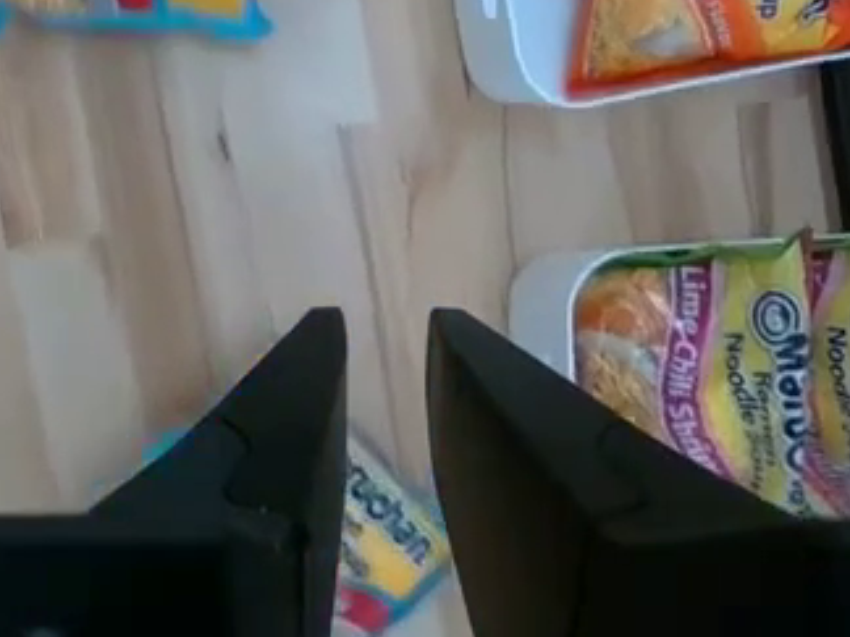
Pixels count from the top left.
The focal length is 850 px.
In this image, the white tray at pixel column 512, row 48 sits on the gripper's right.
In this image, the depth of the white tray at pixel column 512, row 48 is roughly 32.7 centimeters.
